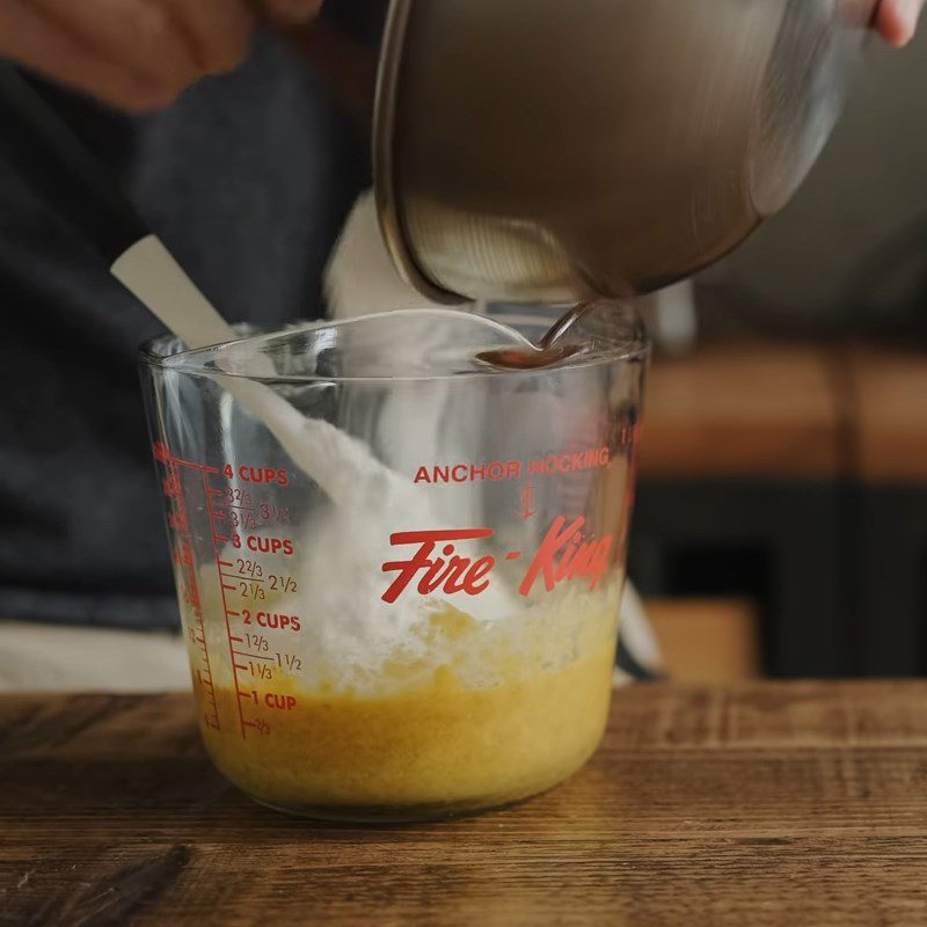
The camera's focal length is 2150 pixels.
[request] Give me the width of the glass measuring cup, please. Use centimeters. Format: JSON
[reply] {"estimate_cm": 14.8}
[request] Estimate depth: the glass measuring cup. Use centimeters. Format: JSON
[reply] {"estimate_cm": 61.9}
